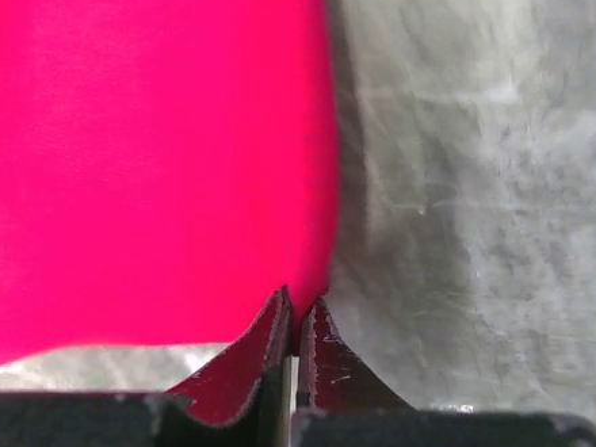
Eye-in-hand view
1. Find the depth of pixel <62, 77>. (Unit: centimetres) Return JSON.
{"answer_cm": 18.1}
2. Please estimate how far pixel <272, 245> lies from pixel <522, 362>. (Unit: centimetres) Return JSON.
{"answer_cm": 8.0}
3. What's the camera's distance to pixel <275, 7>, in centimetres? Return JSON.
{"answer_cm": 15.4}
4. What's the camera depth reading for pixel <522, 362>, in centimetres? Return JSON.
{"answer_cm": 14.3}
5. What's the front-to-back distance from pixel <137, 88> to pixel <115, 377>, relative to the camera, in centimetres? Return JSON.
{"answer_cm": 3.1}
